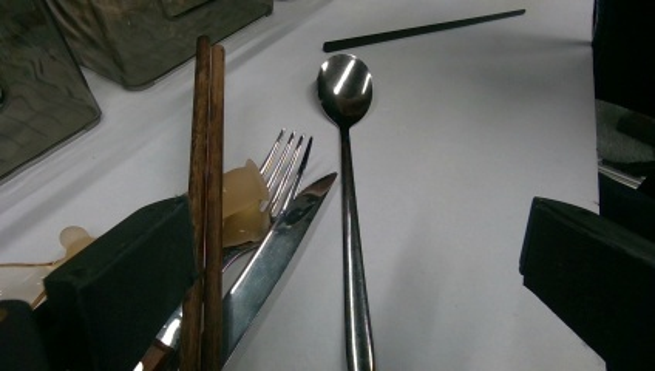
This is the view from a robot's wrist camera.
Prompt: Between the steel spoon at pixel (348, 99) and the fork at pixel (286, 166), what's the distance, in cm? Just the number.
Response: 6.0

Prompt: Between the point at (505, 167) and the knife at pixel (271, 255), what's the distance, in cm? Just the number.
Response: 14.6

Prompt: Between the point at (169, 288) and the pale spoon at pixel (243, 201), what's the distance, in cm? Just the number.
Response: 7.2

Prompt: Between the point at (93, 45) and the point at (487, 110), what's the distance, in cm? Just the number.
Response: 24.9

